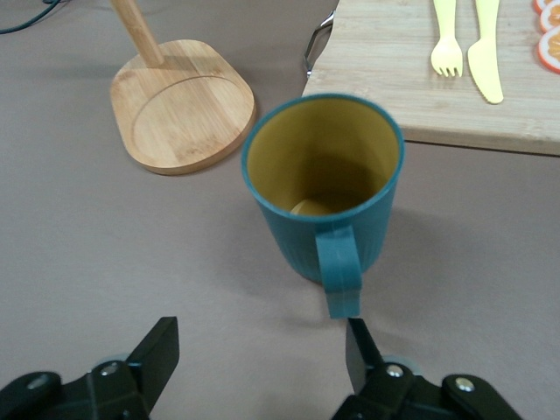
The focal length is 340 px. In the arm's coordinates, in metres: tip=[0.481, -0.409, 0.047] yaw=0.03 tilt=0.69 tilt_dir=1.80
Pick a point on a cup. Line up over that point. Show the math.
Cup: at (321, 159)
Going straight down, the gripper lands at: (282, 363)
Gap right in the picture ≈ 0.038 m
Gap up in the picture ≈ 0.118 m
Picture right, in the arm's axes = (cos(yaw), sin(yaw)) = (cos(0.03), sin(0.03)) = (1.000, 0.030)
Picture up, in the arm's axes = (-sin(yaw), cos(yaw)) = (-0.030, 1.000)
Move = gap right × picture right + gap up × picture up = 0.038 × (1.000, 0.030) + 0.118 × (-0.030, 1.000) = (0.034, 0.119) m
Goal = tip + move = (0.481, -0.409) + (0.034, 0.119) = (0.515, -0.290) m
Length of the move = √(0.034² + 0.119²) = 0.124 m
Lined up already (within 0.02 m)? 0.124 ≥ 0.02, so no
